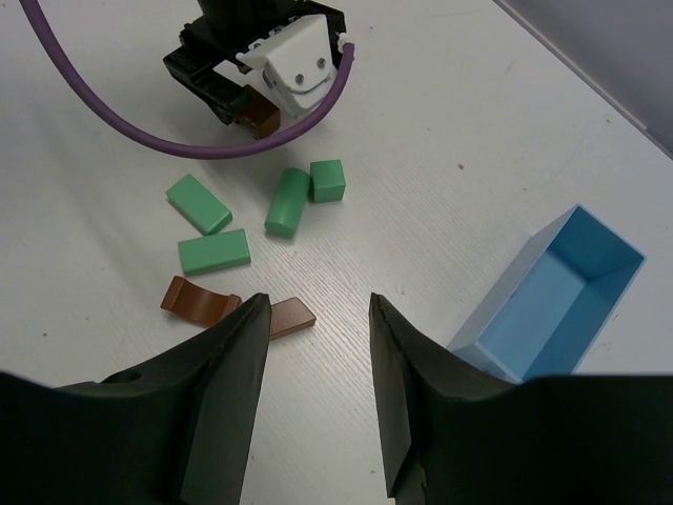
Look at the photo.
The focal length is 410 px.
1. State the distance between the gripper fingertips and the small blue box located at (538,321). (Unit: cm) Just the number.
31.9
2. How far apart are the fingertips and the green cylinder located at (290,195)? (Unit: cm) Just the number.
24.6
3. In this picture, the green rectangular block located at (195,202) is left of the gripper or right?
left
4. Is the green cube located at (328,179) inside 10 centimeters of the manipulator's finger tips?
No.
